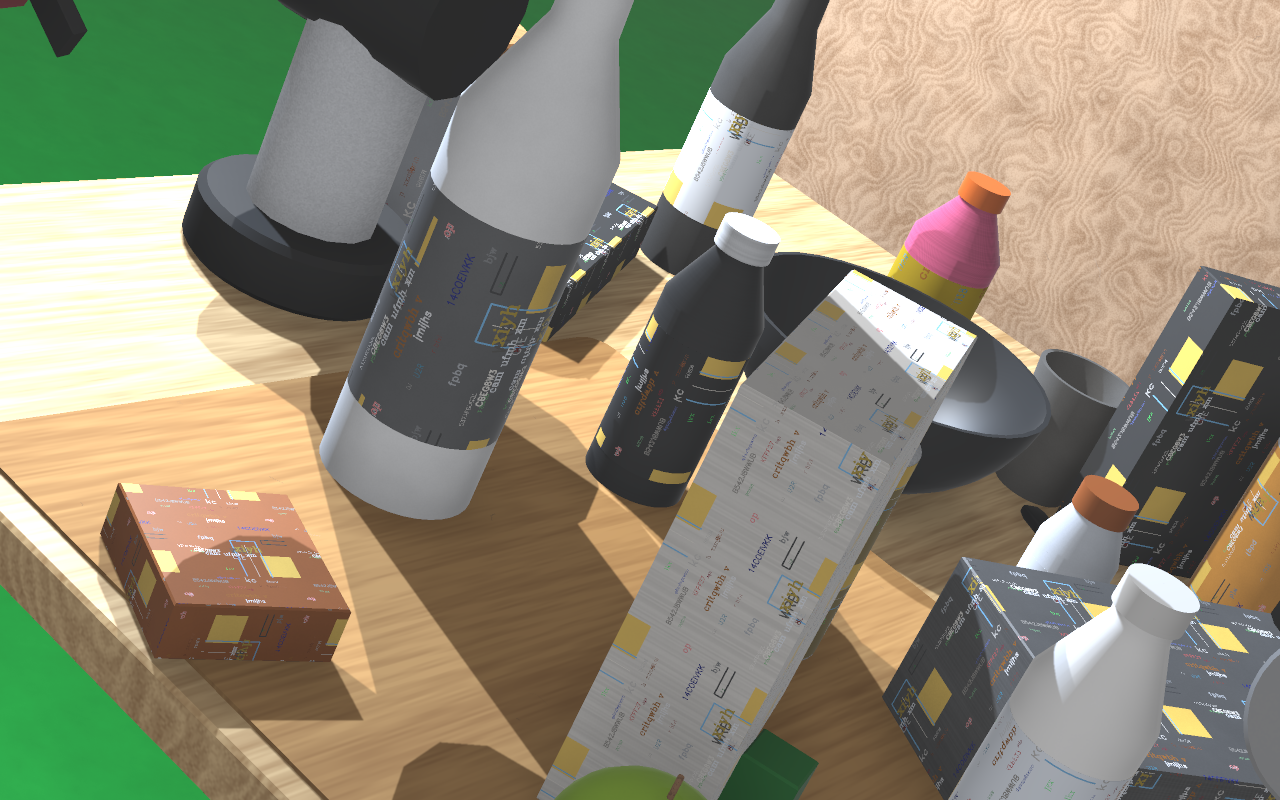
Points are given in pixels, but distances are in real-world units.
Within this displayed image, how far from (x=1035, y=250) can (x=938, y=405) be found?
25.99 inches

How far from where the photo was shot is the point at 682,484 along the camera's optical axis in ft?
3.586

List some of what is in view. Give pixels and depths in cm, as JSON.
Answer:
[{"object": "bottle", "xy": [1087, 701], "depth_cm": 80.4}]

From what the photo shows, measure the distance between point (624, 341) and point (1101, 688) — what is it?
50.9 centimetres

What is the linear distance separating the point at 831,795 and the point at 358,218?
0.405m

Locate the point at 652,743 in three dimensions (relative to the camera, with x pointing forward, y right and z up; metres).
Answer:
(0.816, 0.005, -0.131)

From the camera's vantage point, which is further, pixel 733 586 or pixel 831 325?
pixel 831 325

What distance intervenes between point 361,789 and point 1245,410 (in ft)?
2.096

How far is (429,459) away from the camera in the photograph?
38.18 inches

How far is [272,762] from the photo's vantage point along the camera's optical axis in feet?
2.618

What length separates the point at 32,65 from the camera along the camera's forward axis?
310.6 centimetres

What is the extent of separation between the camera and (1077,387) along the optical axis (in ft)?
4.317

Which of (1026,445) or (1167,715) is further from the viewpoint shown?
(1026,445)

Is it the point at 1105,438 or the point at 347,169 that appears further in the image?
the point at 1105,438

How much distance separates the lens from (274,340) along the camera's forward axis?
1082 millimetres

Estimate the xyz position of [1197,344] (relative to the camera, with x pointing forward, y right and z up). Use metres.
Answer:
(1.200, 0.313, 0.031)

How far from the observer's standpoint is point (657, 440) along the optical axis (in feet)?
3.508

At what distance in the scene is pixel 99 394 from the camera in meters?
0.970
